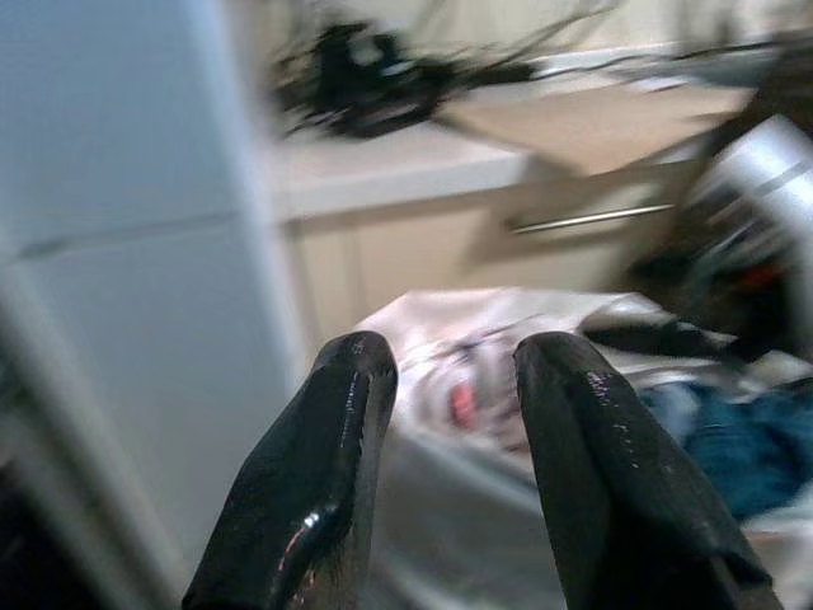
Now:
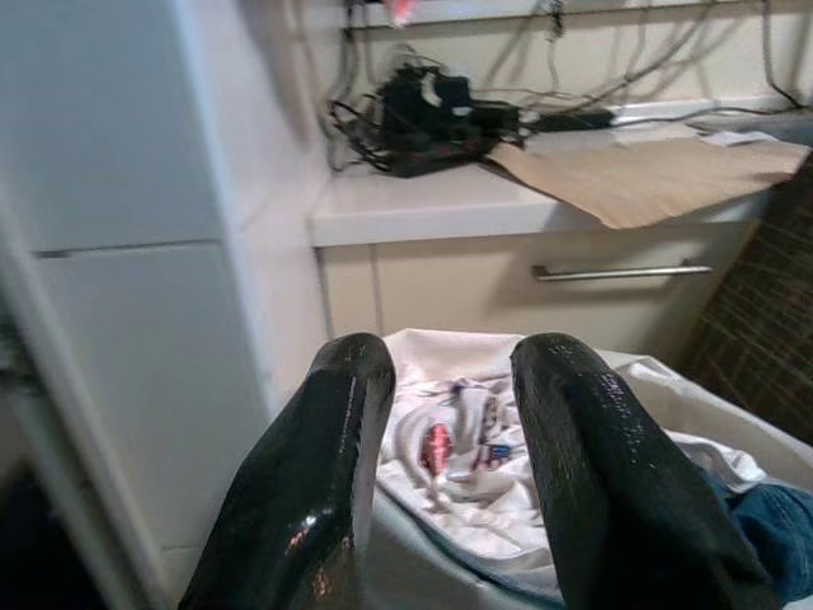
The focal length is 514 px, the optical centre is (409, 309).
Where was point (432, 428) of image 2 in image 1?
[454, 388]
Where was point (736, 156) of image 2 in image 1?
[670, 100]
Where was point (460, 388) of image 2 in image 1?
[469, 346]
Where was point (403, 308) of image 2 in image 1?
[382, 274]
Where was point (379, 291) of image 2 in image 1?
[357, 259]
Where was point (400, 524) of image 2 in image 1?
[487, 480]
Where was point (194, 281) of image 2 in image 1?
[215, 262]
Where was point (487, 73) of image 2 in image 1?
[413, 29]
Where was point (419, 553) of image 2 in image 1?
[513, 505]
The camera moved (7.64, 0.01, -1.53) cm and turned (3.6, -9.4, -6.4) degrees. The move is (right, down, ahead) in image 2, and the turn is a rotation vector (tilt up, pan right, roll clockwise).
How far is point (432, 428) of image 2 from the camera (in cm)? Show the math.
In image 1: (454, 388)
Lens distortion: small
Without the rotation = (454, 388) rotated by (-3.6, 9.4, 6.4) degrees = (531, 434)
Disparity in x = 531 - 432 = 99 px
Pixels from centre = 531 - 409 = 122 px
Depth = (focal length * move right - pixels from centre * move ahead) / disparity = (514 * 7.64 - 122 * (-1.53)) / 99 = (3926.96 - (-186.66)) / 99 = 4113.62 / 99 = 41.6 cm
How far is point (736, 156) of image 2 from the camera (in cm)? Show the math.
In image 1: (670, 100)
Lens distortion: small
Without the rotation = (670, 100) rotated by (-3.6, 9.4, 6.4) degrees = (802, 154)
Disparity in x = 802 - 736 = 66 px
Pixels from centre = 802 - 409 = 393 px
Depth = (focal length * move right - pixels from centre * move ahead) / disparity = (514 * 7.64 - 393 * (-1.53)) / 66 = (3926.96 - (-601.29)) / 66 = 4528.25 / 66 = 68.6 cm
